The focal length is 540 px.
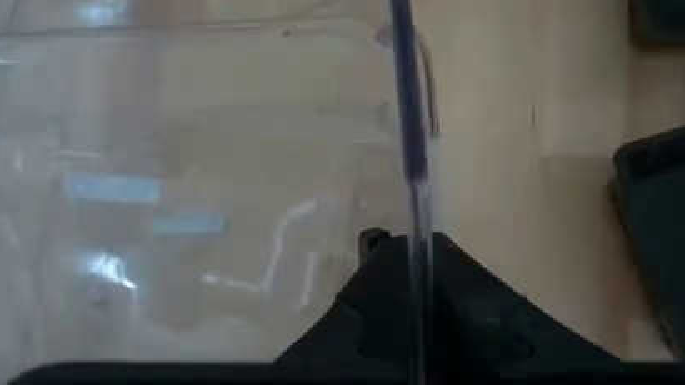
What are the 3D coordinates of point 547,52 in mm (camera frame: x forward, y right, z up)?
(265, 104, 71)

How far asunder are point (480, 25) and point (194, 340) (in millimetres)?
211

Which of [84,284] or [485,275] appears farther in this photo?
[84,284]

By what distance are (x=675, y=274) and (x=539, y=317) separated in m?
0.228

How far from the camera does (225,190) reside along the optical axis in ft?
0.882

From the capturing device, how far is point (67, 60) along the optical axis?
0.289 metres

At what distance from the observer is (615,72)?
0.856ft

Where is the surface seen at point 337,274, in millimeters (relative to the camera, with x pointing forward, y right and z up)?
(255, -2, -38)

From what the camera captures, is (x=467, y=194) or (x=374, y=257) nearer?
(x=374, y=257)

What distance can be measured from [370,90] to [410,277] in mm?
186

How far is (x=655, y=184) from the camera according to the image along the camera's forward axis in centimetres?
25.6

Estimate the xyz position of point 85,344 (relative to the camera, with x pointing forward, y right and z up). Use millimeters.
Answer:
(273, -126, -74)

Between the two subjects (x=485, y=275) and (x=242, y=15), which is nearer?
(x=485, y=275)

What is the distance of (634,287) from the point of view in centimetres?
25.5

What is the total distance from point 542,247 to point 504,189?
3.4cm

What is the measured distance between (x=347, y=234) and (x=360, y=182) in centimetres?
2.5

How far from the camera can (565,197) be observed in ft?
0.855

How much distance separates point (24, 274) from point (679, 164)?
33.3 centimetres

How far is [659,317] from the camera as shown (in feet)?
0.825

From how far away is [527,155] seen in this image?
26.4 cm

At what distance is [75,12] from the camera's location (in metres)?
0.291
